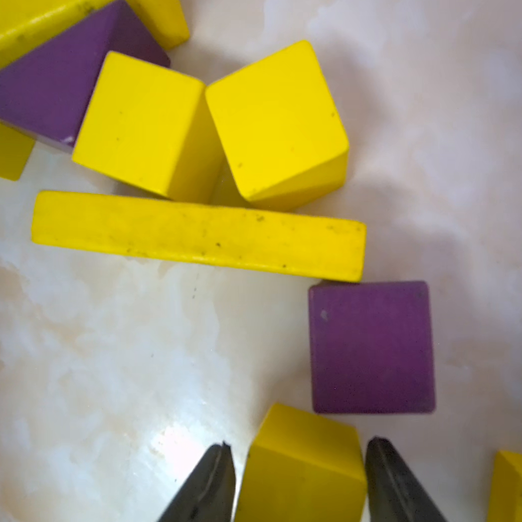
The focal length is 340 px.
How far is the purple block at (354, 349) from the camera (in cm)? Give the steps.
Physical span ≈ 2.9 cm
Endpoints: (311, 351), (432, 346)
Apparent span = √((432 − 311)² + (351 − 346)²) = 121 px
Depth = focal length × physical span ÷ apparent span = 340 × 2.9 ÷ 121 = 8.1 cm
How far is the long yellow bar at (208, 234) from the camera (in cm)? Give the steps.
Physical span ≈ 8.9 cm
Endpoints: (33, 213), (364, 253)
Apparent span = √((364 − 33)² + (253 − 213)²) = 333 px
Depth = focal length × physical span ÷ apparent span = 340 × 8.9 ÷ 333 = 9.1 cm
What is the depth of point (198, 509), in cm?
6.8
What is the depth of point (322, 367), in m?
0.08
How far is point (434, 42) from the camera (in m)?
0.11
